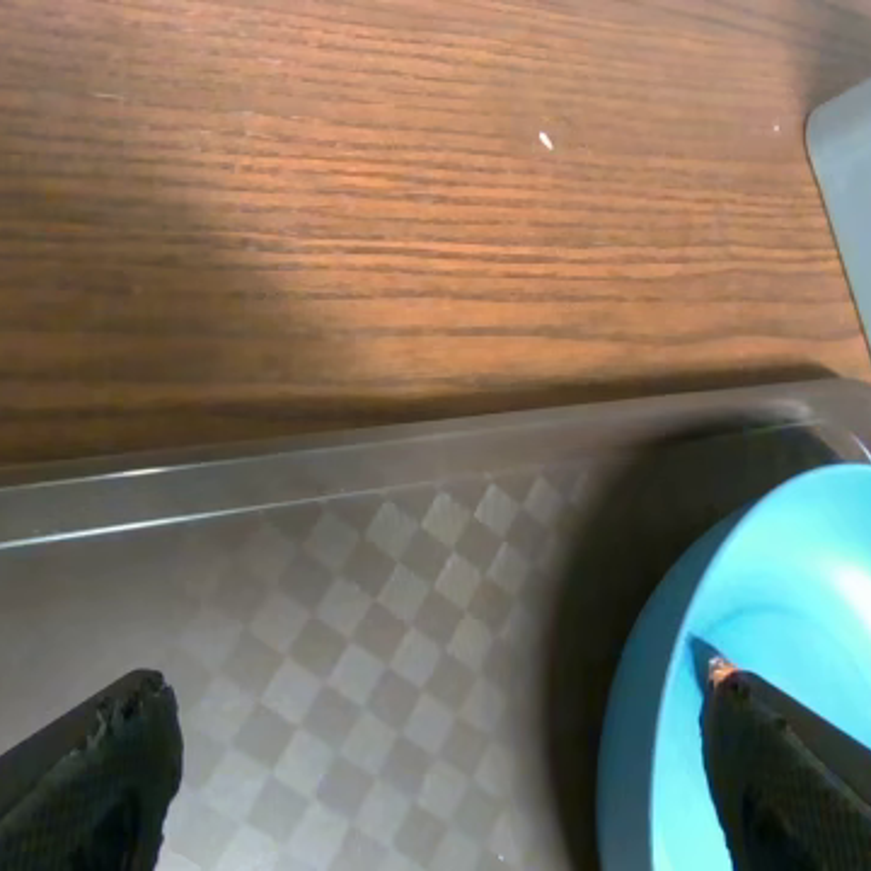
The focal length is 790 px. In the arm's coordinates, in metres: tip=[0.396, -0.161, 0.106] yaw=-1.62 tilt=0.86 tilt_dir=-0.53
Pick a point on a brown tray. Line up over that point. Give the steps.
Brown tray: at (376, 584)
Going straight down, the gripper lands at: (215, 687)
Offset right in the image ≈ 0.041 m
Offset up in the image ≈ 0.027 m
Image right, in the arm's axes = (cos(yaw), sin(yaw)) = (cos(-1.62), sin(-1.62)) = (-0.049, -0.999)
Image up, in the arm's axes = (-sin(yaw), cos(yaw)) = (0.999, -0.049)
Move = offset right × image right + offset up × image up = 0.041 × (-0.049, -0.999) + 0.027 × (0.999, -0.049) = (0.025, -0.042) m
New position = tip + move = (0.396, -0.161) + (0.025, -0.042) = (0.421, -0.203) m
Length of the move = √(0.025² + (-0.042)²) = 0.049 m
Lined up already (within 0.02 m)? 0.049 ≥ 0.02, so no
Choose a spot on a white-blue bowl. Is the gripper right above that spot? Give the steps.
White-blue bowl: at (850, 589)
Going straight down, the gripper lands at: (215, 687)
Offset right in the image ≈ 0.222 m
Offset up in the image ≈ 0.034 m
Image right, in the arm's axes = (cos(yaw), sin(yaw)) = (cos(-1.62), sin(-1.62)) = (-0.049, -0.999)
Image up, in the arm's axes = (-sin(yaw), cos(yaw)) = (0.999, -0.049)
Move = offset right × image right + offset up × image up = 0.222 × (-0.049, -0.999) + 0.034 × (0.999, -0.049) = (0.023, -0.223) m
New position = tip + move = (0.396, -0.161) + (0.023, -0.223) = (0.419, -0.384) m
Length of the move = √(0.023² + (-0.223)²) = 0.224 m
Lined up (within 0.02 m)? 0.224 ≥ 0.02, so no
